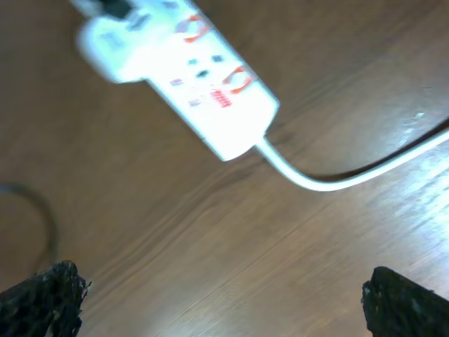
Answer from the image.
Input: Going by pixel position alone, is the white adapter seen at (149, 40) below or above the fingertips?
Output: above
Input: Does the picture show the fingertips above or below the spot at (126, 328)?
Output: above
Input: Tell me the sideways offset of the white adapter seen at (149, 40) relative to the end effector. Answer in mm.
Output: left: 57
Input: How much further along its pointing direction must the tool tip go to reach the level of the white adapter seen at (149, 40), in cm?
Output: 16.3
